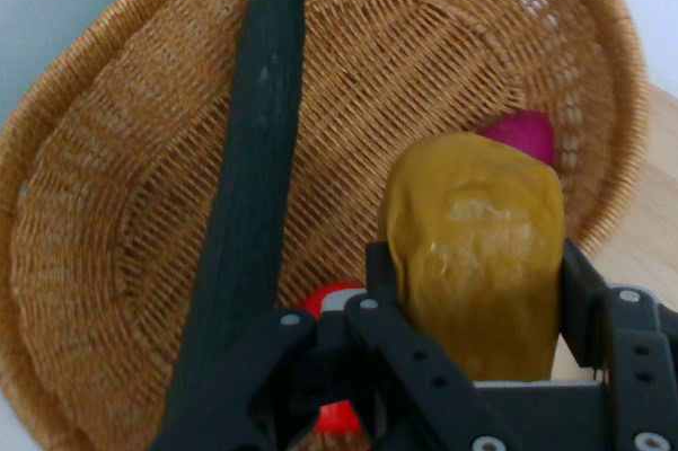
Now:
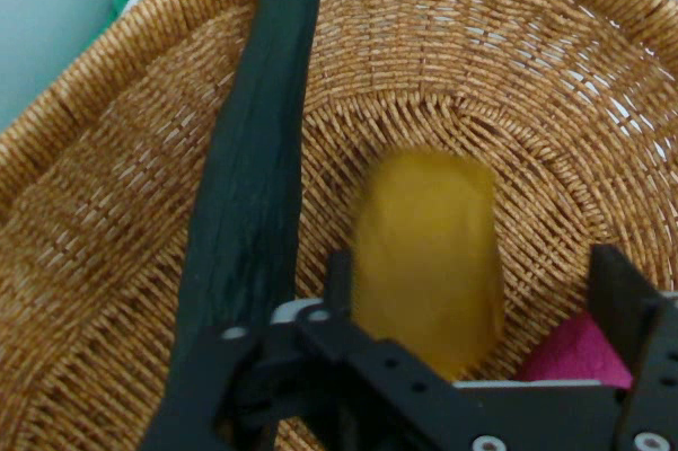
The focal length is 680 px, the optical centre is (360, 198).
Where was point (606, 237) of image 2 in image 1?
[518, 84]
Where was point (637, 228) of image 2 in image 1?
[540, 77]
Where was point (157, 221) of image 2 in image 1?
[213, 74]
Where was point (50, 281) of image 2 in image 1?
[143, 110]
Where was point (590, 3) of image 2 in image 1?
out of view
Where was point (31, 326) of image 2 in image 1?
[131, 140]
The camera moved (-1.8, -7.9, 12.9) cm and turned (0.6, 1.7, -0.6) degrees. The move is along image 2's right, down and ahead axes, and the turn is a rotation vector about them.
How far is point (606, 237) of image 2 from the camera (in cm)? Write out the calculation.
Same point in image 1: (518, 84)
Lens distortion: small
Corrected for the turn = (518, 84) rotated by (-0.6, -1.7, 0.6) degrees = (498, 94)
Disparity in y = 94 - 237 = -143 px
Pixels from centre = 94 - 198 = -104 px
Depth = (focal length × move down - pixels from centre × move ahead) / disparity = (680 × (-7.9) - (-104) × 12.9) / (-143) = (-5372 - (-1341.6)) / (-143) = -4030.4 / (-143) = 28.2 cm
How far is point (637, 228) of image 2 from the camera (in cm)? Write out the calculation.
Same point in image 1: (540, 77)
Lens distortion: small
Corrected for the turn = (540, 77) rotated by (-0.6, -1.7, 0.6) degrees = (519, 87)
Disparity in y = 87 - 228 = -141 px
Pixels from centre = 87 - 198 = -111 px
Depth = (focal length × move down - pixels from centre × move ahead) / disparity = (680 × (-7.9) - (-111) × 12.9) / (-141) = (-5372 - (-1431.9)) / (-141) = -3940.1 / (-141) = 27.9 cm
